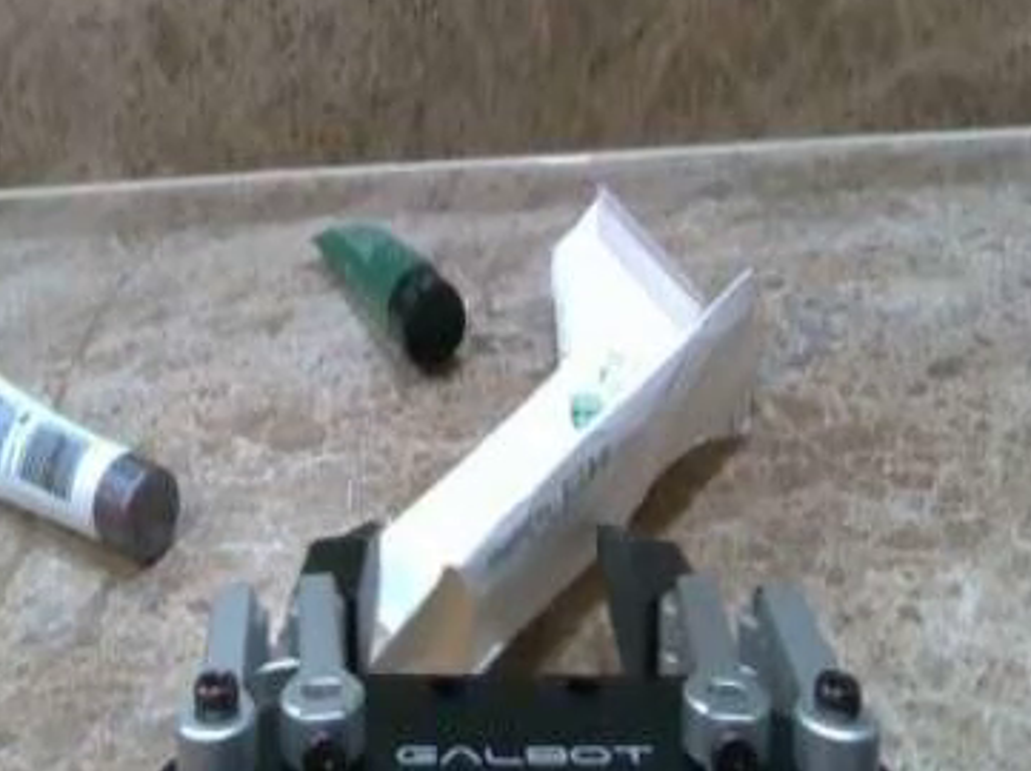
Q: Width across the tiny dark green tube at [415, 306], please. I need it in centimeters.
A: 2.7 cm.
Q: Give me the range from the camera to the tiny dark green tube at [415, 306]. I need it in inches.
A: 13.0 in.
